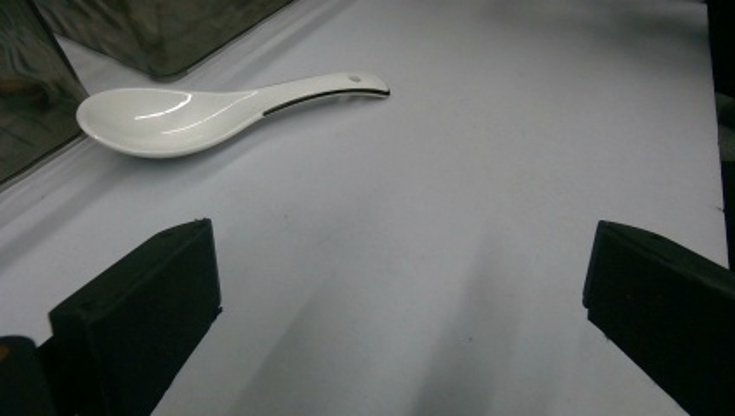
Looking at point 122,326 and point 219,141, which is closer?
point 122,326

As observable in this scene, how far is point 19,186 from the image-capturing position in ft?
0.481

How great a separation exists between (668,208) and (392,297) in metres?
0.136

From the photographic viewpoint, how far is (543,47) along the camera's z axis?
24.5 cm

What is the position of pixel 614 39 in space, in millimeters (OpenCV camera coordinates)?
(172, -118, 261)

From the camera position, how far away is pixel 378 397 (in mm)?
114

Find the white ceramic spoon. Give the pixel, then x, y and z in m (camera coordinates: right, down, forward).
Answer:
(200, 108), at (-0.074, -0.044, 0.166)

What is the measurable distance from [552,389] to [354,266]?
0.250ft

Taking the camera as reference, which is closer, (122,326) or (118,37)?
(122,326)

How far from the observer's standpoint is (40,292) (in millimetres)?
123

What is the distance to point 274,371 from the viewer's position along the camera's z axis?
0.378 ft

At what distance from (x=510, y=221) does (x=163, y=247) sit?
0.433 feet

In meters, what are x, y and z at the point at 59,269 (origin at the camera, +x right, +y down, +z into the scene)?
(-0.106, 0.021, 0.128)

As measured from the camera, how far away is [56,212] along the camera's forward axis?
141 mm

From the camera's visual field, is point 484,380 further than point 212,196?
No

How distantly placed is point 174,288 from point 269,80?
0.156 metres

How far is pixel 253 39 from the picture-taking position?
8.69 inches

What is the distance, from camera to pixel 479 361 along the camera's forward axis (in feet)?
0.402
